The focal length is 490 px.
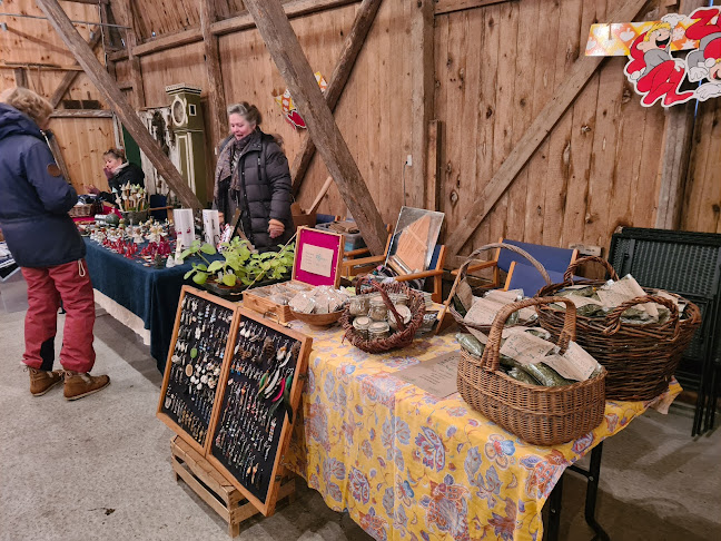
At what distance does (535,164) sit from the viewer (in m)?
3.16

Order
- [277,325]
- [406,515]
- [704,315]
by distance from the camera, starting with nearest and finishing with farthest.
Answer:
1. [406,515]
2. [277,325]
3. [704,315]

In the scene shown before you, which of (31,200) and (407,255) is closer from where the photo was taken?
(31,200)

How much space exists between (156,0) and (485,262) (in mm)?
5414

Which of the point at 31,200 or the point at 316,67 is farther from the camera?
the point at 316,67

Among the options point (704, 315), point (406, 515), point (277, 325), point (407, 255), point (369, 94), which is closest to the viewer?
point (406, 515)

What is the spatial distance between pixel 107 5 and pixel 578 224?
7399 millimetres

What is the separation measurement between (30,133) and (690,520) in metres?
3.44

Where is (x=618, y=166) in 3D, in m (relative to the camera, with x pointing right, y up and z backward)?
(1.47, 0.59, -2.82)

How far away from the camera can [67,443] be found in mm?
2484

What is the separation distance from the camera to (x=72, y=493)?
212 centimetres

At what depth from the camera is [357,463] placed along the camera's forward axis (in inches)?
60.2

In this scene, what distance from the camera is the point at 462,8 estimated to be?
128 inches

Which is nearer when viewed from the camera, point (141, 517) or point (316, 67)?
point (141, 517)

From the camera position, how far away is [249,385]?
181 cm

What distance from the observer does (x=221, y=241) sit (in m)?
2.90

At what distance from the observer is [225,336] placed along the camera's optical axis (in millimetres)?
1970

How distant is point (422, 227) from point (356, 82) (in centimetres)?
152

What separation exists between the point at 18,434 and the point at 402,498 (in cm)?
225

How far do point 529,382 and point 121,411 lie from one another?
2.48 metres

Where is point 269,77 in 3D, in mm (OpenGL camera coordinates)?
(-886, 1886, -4832)

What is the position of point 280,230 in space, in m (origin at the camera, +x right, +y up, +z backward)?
(-0.49, 0.24, -3.05)

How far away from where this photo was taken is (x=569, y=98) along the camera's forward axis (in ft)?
9.52
